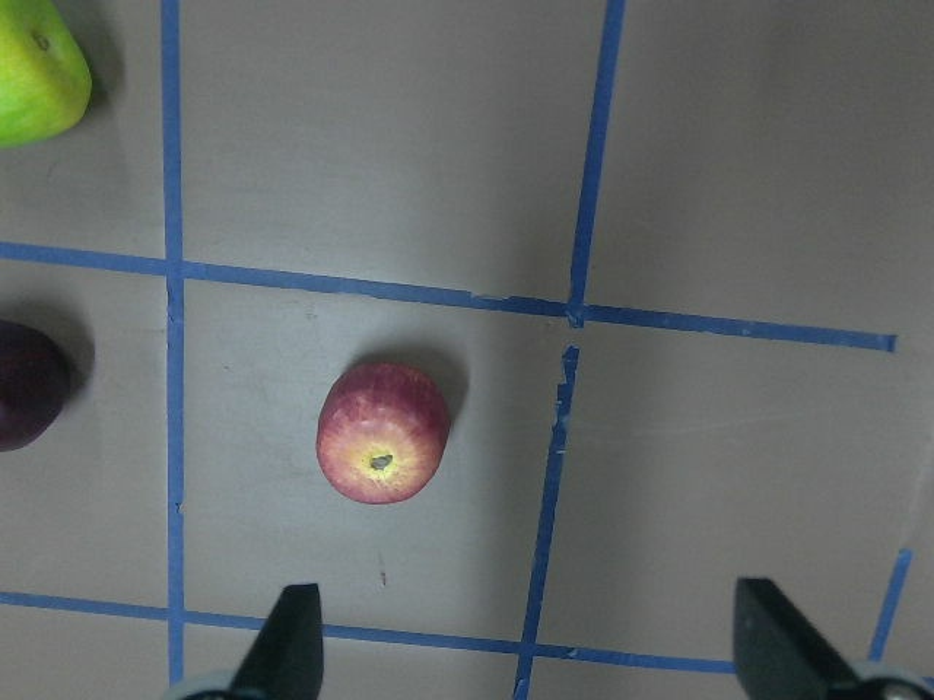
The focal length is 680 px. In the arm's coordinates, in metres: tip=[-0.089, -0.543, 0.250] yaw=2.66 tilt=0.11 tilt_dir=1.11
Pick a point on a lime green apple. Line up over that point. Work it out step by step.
Lime green apple: pixel (44, 66)
Going straight down, the gripper lands at: (492, 354)
Gap right in the image ~ -0.215 m
Gap up in the image ~ 0.161 m
Image right, in the arm's axes = (cos(yaw), sin(yaw)) = (cos(2.66), sin(2.66)) = (-0.886, 0.463)
Image up, in the arm's axes = (-sin(yaw), cos(yaw)) = (-0.463, -0.886)
Move = gap right * image right + gap up * image up = -0.215 * (-0.886, 0.463) + 0.161 * (-0.463, -0.886) = (0.116, -0.242) m
New position = tip + move = (-0.089, -0.543) + (0.116, -0.242) = (0.027, -0.785) m
Distance to move = sqrt(0.116**2 + (-0.242)**2) = 0.268 m
Lined up already (within 0.02 m)? 0.268 >= 0.02, so no
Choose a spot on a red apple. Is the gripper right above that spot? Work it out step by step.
Red apple: pixel (384, 423)
Going straight down, the gripper lands at: (492, 354)
Gap right in the image ~ -0.060 m
Gap up in the image ~ -0.022 m
Image right, in the arm's axes = (cos(yaw), sin(yaw)) = (cos(2.66), sin(2.66)) = (-0.886, 0.463)
Image up, in the arm's axes = (-sin(yaw), cos(yaw)) = (-0.463, -0.886)
Move = gap right * image right + gap up * image up = -0.060 * (-0.886, 0.463) + (-0.022) * (-0.463, -0.886) = (0.063, -0.008) m
New position = tip + move = (-0.089, -0.543) + (0.063, -0.008) = (-0.026, -0.551) m
Distance to move = sqrt(0.063**2 + (-0.008)**2) = 0.064 m
Lined up (within 0.02 m)? 0.064 >= 0.02, so no
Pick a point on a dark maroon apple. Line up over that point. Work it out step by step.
Dark maroon apple: pixel (34, 368)
Going straight down, the gripper lands at: (492, 354)
Gap right in the image ~ -0.258 m
Gap up in the image ~ 0.006 m (measured parallel to the ground, though from here the point appears below the landing spot)
Image right, in the arm's axes = (cos(yaw), sin(yaw)) = (cos(2.66), sin(2.66)) = (-0.886, 0.463)
Image up, in the arm's axes = (-sin(yaw), cos(yaw)) = (-0.463, -0.886)
Move = gap right * image right + gap up * image up = -0.258 * (-0.886, 0.463) + 0.006 * (-0.463, -0.886) = (0.226, -0.125) m
New position = tip + move = (-0.089, -0.543) + (0.226, -0.125) = (0.137, -0.668) m
Distance to move = sqrt(0.226**2 + (-0.125)**2) = 0.258 m
Lined up already (within 0.02 m)? 0.258 >= 0.02, so no
